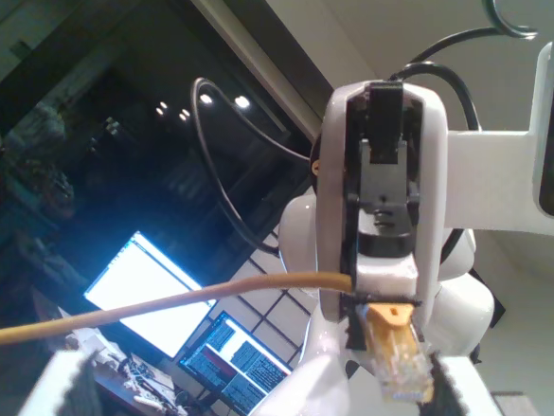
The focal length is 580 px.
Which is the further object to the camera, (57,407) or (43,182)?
(43,182)

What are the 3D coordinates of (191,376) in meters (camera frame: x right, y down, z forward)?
(-0.390, 0.770, 2.645)

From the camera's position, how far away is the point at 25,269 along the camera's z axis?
3.094 m

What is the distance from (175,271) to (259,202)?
1.408m

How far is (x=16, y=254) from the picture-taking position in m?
3.082

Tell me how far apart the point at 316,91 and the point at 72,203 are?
1493 millimetres

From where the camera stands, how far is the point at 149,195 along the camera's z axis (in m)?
3.422

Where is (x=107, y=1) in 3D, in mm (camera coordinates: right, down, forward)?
(-906, -1102, 3122)

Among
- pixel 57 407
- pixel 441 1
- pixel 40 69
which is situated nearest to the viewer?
pixel 57 407

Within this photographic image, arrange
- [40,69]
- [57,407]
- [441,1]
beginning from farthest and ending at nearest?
[40,69] > [441,1] > [57,407]

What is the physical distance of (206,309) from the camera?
8.491 ft

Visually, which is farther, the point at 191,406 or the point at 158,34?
the point at 158,34

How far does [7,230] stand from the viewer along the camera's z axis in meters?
3.062

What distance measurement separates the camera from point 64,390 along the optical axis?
4.40 inches

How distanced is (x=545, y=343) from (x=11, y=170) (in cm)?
303.5

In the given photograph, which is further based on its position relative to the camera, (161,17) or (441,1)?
(161,17)

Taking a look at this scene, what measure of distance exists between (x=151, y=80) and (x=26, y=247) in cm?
116.4

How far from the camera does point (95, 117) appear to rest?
3.258m

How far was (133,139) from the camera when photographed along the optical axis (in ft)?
11.045

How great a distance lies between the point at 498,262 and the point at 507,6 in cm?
189.7

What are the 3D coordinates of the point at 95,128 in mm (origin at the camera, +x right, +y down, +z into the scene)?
(-1021, -447, 3265)

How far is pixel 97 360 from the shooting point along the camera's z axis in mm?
2103

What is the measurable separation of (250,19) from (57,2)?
998 mm
